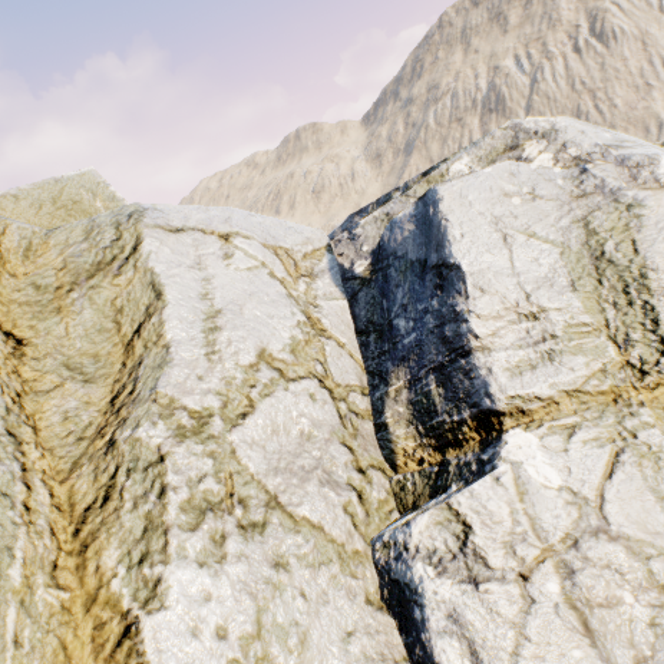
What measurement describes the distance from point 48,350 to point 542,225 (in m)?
5.49

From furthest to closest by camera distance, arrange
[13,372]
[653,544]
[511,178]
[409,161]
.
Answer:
[409,161]
[511,178]
[13,372]
[653,544]

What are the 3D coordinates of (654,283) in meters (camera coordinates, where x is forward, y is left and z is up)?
(4.46, -3.07, 0.47)

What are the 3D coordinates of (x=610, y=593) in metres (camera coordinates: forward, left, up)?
(3.33, -1.95, -1.83)

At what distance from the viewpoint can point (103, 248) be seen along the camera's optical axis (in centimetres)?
546

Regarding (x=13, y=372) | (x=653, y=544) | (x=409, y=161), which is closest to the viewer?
(x=653, y=544)

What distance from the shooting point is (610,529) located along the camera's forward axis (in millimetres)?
3534

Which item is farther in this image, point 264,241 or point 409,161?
point 409,161

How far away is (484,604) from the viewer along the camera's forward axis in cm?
340

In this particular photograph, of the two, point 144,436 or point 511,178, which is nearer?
point 144,436

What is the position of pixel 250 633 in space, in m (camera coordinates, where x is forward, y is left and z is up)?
(3.11, 0.56, -2.02)

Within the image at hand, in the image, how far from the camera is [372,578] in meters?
3.98

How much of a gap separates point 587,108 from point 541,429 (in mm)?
61406

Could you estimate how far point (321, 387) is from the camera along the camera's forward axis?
17.3 feet

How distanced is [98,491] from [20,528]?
22.2 inches

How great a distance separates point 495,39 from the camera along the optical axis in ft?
236

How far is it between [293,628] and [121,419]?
7.15 ft

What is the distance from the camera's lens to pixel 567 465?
379cm

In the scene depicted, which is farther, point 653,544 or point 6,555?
point 653,544

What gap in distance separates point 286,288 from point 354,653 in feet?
13.5

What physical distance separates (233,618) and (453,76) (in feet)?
284

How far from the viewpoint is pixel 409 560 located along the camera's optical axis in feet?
12.3

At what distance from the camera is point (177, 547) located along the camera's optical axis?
3.23m
